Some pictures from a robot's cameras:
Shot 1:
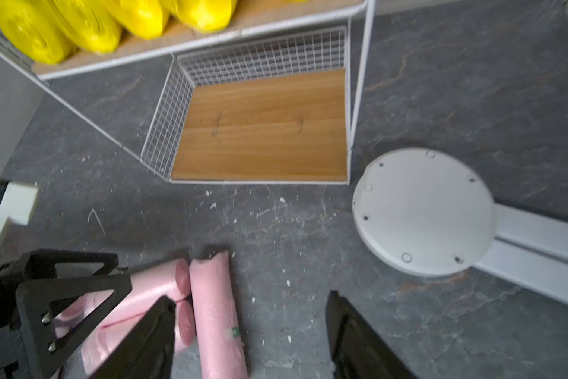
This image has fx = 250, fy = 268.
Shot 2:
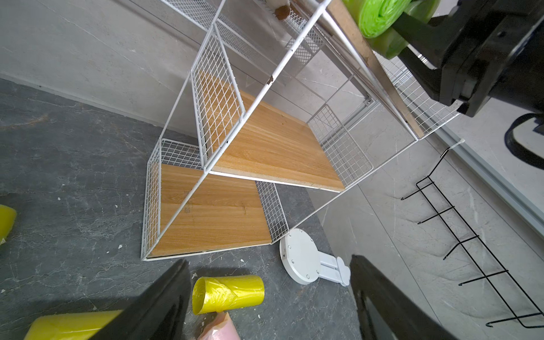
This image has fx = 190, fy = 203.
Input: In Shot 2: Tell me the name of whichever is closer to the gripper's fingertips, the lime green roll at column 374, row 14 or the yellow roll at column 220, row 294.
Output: lime green roll
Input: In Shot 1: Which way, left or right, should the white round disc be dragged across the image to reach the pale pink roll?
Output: left
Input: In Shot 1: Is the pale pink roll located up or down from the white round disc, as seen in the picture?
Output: down
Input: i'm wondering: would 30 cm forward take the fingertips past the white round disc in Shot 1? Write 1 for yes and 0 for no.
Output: 1
